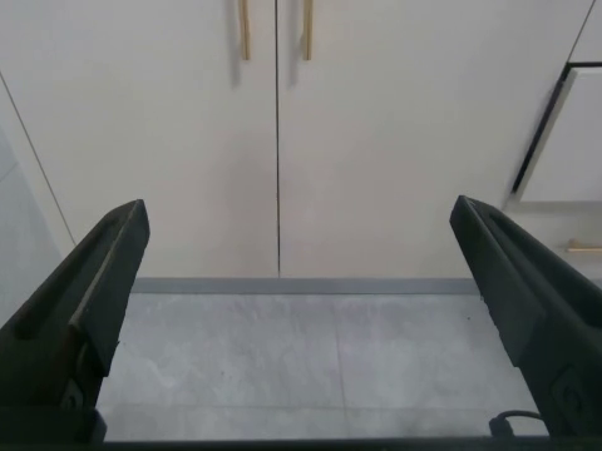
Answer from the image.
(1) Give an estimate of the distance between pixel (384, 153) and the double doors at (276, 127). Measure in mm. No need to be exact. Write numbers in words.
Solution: One hundred eighty-six millimetres.
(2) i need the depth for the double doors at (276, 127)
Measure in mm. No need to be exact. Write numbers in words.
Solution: Six hundred sixty-three millimetres.
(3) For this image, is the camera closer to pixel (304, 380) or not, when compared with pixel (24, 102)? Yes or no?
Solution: No.
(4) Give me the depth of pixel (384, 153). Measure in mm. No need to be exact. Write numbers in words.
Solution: Seven hundred four millimetres.
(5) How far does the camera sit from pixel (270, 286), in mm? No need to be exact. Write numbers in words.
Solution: Nine hundred seventy-seven millimetres.
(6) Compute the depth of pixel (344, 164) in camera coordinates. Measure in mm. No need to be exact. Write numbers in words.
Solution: Seven hundred fourteen millimetres.
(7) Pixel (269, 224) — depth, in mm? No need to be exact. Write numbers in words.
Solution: Seven hundred ninety-five millimetres.
